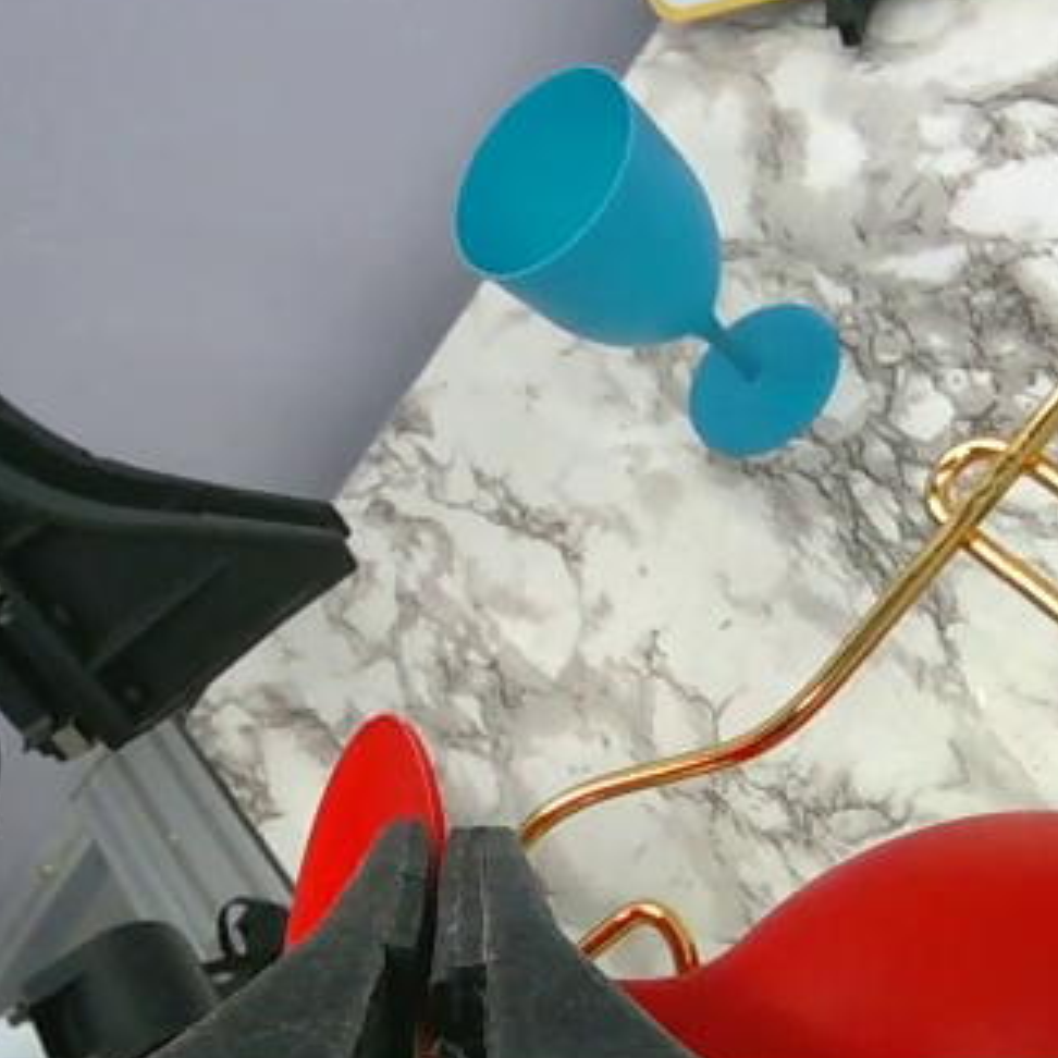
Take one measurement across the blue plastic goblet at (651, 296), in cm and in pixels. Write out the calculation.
Actual size ≈ 18.1 cm
Edges: (498, 121), (780, 443)
Size in pixels = √((780 - 498)² + (443 - 121)²) = 428 px
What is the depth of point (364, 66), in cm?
66.2
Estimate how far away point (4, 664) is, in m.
0.34
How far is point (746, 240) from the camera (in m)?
0.61
